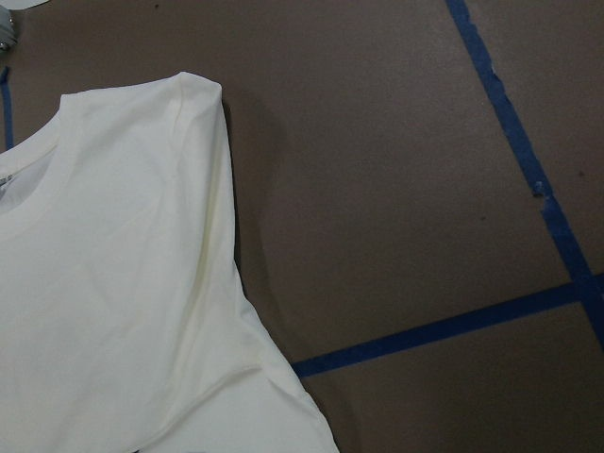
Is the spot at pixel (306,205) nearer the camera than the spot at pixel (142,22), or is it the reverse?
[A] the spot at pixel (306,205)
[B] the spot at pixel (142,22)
A
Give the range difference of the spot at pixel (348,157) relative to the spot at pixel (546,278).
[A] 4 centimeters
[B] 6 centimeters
B
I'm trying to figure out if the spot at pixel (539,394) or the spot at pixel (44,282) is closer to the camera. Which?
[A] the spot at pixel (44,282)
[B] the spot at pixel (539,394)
B
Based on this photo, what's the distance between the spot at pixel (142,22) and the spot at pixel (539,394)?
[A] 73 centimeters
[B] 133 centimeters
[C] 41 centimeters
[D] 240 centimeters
C
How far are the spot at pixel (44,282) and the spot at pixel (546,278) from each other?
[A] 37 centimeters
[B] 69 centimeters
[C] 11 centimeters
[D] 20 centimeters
A
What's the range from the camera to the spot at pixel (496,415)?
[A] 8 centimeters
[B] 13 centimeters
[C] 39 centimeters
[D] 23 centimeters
D
